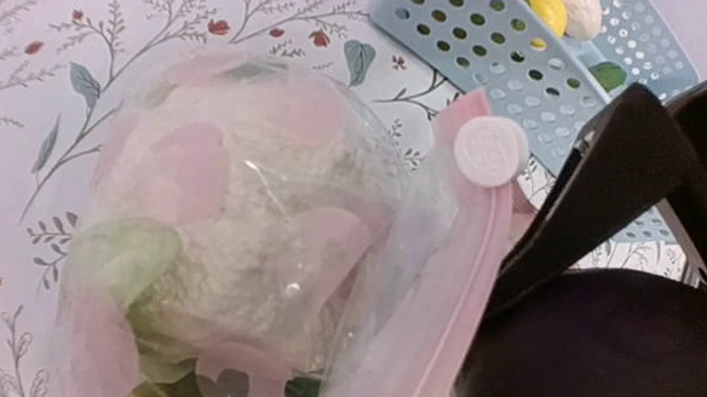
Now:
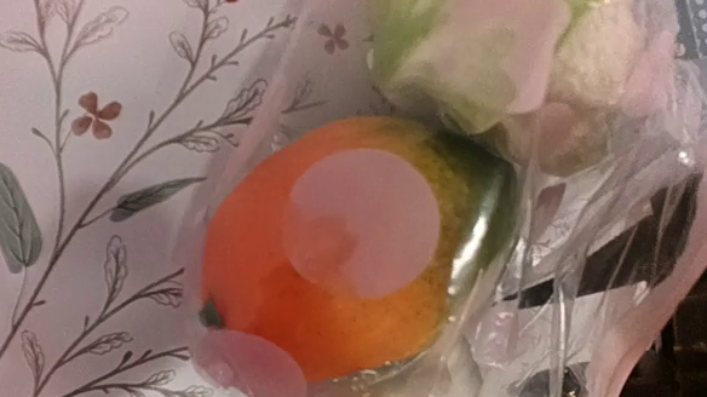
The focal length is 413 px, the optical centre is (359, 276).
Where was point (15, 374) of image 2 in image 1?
out of view
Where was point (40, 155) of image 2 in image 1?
out of view
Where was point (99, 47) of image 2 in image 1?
out of view
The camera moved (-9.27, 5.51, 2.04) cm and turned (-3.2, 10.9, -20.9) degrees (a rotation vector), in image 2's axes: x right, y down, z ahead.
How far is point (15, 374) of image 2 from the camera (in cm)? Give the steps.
In image 1: out of view, so can't triangulate
Depth ~ 8.8 cm
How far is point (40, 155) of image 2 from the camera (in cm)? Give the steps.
In image 1: out of view, so can't triangulate
Depth ~ 8.5 cm
